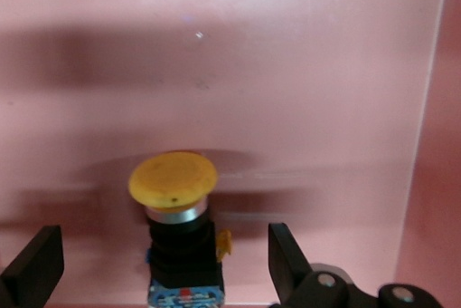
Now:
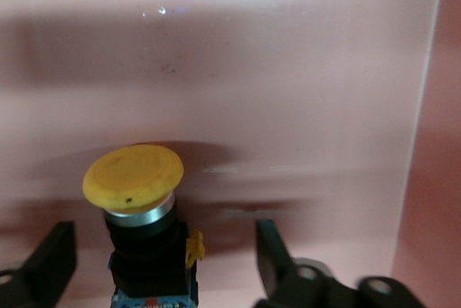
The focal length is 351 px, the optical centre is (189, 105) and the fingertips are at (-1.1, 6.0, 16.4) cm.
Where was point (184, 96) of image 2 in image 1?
[215, 109]
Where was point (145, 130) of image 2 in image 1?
[180, 140]
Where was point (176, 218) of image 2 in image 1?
[208, 218]
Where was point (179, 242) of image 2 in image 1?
[210, 239]
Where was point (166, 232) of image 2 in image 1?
[200, 230]
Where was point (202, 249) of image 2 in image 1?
[231, 245]
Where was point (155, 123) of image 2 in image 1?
[188, 133]
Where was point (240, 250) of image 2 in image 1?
[261, 248]
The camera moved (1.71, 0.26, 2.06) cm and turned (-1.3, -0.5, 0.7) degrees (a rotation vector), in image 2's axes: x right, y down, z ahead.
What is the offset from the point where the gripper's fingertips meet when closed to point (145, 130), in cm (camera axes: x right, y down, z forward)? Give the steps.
In image 1: (180, 140)
Lens distortion: small
Without the rotation = (180, 140) rotated by (1.3, 0.5, -0.7) degrees = (183, 132)
Disparity in x = 183 - 145 = 38 px
Pixels from centre = 183 - 189 = -6 px
Depth = (focal length * move right - pixels from centre * move ahead) / disparity = (351 * 1.71 - (-6) * 2.06) / 38 = (600.21 - (-12.36)) / 38 = 612.57 / 38 = 16.1 cm
Right of the camera = (x - centre x) * depth / focal length = (145 - 189) * 16.1 / 351 = -2.0 cm
Down from the camera = (y - centre y) * depth / focal length = (130 - 105) * 16.1 / 351 = 1.1 cm
From the fingertips = (right, down, depth) - fingertips = (-2.0, 1.1, 16.1) - (-1.1, 6.0, 16.4) = (-0.9, -4.9, -0.3) cm
Between the fingers? no
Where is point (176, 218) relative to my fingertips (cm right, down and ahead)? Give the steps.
In image 1: (208, 218)
Lens distortion: small
Without the rotation = (208, 218) rotated by (1.3, 0.5, -0.7) degrees = (212, 209)
Disparity in x = 212 - 176 = 36 px
Pixels from centre = 212 - 189 = 23 px
Depth = (focal length * move right - pixels from centre * move ahead) / disparity = (351 * 1.71 - 23 * 2.06) / 36 = (600.21 - 47.38) / 36 = 552.83 / 36 = 15.4 cm
Right of the camera = (x - centre x) * depth / focal length = (176 - 189) * 15.4 / 351 = -0.6 cm
Down from the camera = (y - centre y) * depth / focal length = (218 - 105) * 15.4 / 351 = 5.0 cm
From the fingertips = (right, down, depth) - fingertips = (-0.6, 5.0, 15.4) - (-1.1, 6.0, 16.4) = (0.5, -1.0, -1.0) cm
Between the fingers? maybe
